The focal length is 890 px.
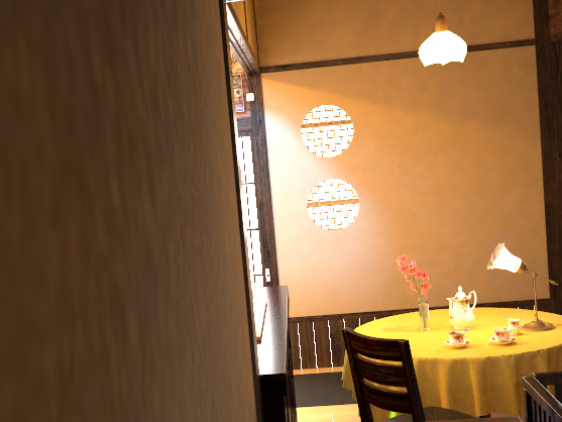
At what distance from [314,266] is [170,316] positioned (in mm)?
5924

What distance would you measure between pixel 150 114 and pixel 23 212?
2.42ft

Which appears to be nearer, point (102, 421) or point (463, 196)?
point (102, 421)

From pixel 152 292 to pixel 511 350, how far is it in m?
3.78

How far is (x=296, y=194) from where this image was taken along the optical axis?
24.0 feet

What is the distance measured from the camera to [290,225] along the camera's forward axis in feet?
24.0

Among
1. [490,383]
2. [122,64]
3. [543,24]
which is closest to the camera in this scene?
[122,64]

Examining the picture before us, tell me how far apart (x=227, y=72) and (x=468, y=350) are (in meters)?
2.31

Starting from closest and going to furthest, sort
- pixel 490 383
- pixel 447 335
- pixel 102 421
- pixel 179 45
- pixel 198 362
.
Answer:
pixel 102 421 → pixel 198 362 → pixel 179 45 → pixel 490 383 → pixel 447 335

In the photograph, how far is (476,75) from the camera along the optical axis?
7217mm

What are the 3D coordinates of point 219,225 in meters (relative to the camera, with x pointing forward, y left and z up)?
(2.51, 0.17, -0.04)

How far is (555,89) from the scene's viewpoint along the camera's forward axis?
7.21 metres

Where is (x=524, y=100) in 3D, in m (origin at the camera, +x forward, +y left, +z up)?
(7.23, -1.90, 0.86)

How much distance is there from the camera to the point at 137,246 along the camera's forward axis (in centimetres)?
122

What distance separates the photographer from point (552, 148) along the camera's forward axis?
725 cm

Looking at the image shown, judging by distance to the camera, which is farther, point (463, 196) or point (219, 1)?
point (463, 196)

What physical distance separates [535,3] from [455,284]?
7.45ft

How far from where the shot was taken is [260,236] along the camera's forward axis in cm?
735

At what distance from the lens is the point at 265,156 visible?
287 inches

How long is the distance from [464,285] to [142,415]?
253 inches

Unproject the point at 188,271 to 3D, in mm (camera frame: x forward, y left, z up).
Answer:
(1735, 181, -117)

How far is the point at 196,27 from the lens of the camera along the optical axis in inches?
91.8

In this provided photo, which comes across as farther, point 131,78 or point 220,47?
point 220,47
